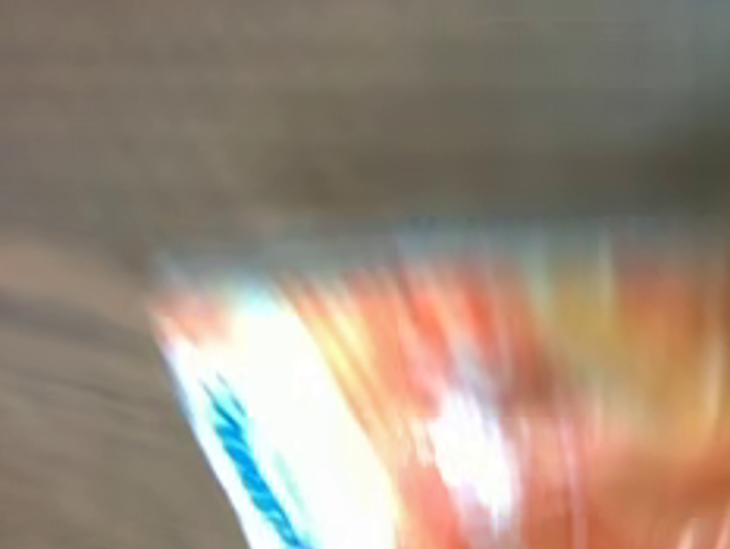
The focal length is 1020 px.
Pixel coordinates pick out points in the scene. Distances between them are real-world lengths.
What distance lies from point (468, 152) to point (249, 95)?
3.4 cm

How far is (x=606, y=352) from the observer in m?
0.108

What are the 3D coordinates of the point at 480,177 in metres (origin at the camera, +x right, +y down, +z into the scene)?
(0.016, -0.013, 0.138)

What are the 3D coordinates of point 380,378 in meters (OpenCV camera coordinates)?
(0.002, 0.012, 0.119)

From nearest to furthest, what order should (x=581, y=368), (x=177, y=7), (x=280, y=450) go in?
1. (x=581, y=368)
2. (x=280, y=450)
3. (x=177, y=7)

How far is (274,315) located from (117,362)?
0.068 meters

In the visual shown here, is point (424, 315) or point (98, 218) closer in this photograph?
point (424, 315)

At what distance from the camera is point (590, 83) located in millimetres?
126

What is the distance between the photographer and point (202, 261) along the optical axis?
0.166 meters

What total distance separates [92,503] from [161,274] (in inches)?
2.10

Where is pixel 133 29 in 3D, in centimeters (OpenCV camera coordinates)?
(-3.1, -3.4, 15.8)

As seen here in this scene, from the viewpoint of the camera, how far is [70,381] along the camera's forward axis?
19.0 cm

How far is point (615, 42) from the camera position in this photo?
0.404ft

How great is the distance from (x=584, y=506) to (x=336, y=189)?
0.196 ft

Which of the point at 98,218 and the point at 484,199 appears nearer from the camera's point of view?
the point at 484,199

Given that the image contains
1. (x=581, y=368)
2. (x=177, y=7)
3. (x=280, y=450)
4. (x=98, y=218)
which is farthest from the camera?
(x=98, y=218)

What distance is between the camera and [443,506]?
0.121 meters

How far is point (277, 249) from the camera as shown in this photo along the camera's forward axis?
0.158 metres

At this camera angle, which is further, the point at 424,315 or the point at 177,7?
the point at 177,7

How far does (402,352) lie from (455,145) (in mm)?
35

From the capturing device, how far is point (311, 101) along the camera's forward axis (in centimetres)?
14.7

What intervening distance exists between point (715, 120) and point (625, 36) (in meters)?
0.015

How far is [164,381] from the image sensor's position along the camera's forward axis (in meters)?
0.179
